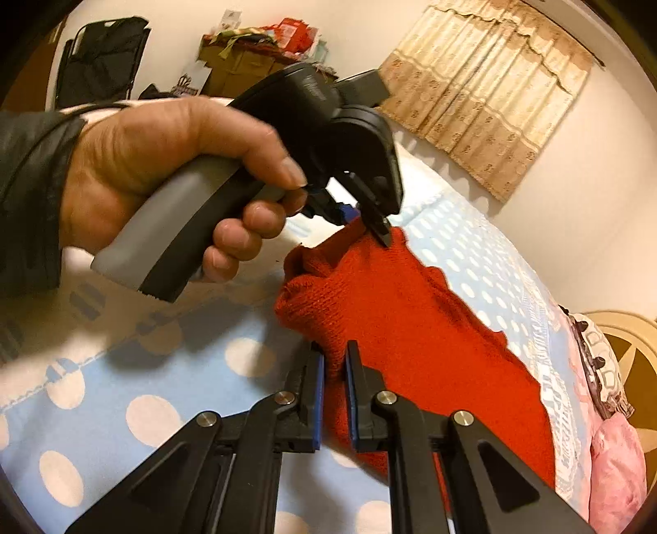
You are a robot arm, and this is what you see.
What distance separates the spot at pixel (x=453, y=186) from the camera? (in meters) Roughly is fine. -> Around 1.79 m.
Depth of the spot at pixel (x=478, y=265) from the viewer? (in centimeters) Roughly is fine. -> 47 cm or so.
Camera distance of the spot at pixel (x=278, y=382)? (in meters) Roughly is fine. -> The spot at pixel (x=278, y=382) sits about 0.14 m away.
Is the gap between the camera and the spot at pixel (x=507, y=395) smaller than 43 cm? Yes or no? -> Yes.
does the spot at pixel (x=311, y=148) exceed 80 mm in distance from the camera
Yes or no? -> Yes.
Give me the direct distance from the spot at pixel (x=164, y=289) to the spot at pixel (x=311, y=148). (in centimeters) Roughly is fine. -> Approximately 9 cm.
